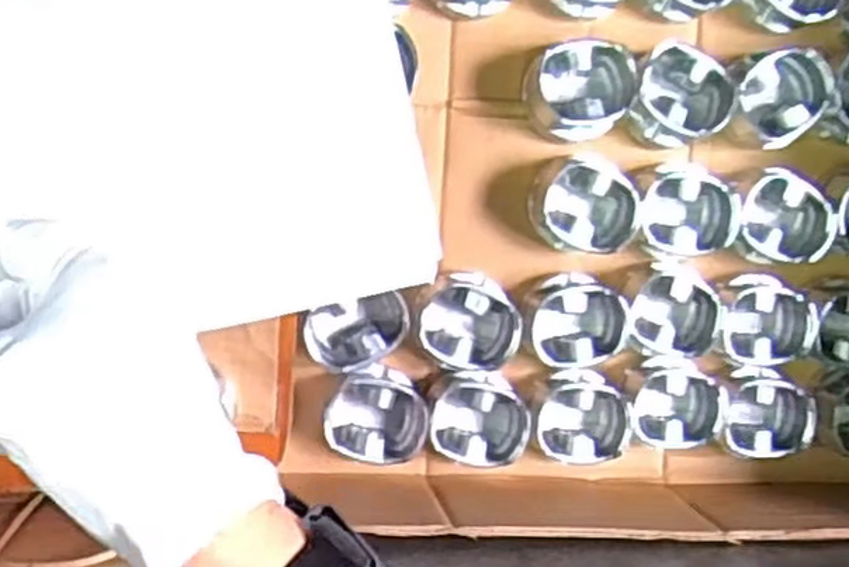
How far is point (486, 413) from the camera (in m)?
0.702
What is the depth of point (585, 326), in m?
0.705
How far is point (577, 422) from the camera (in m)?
0.716
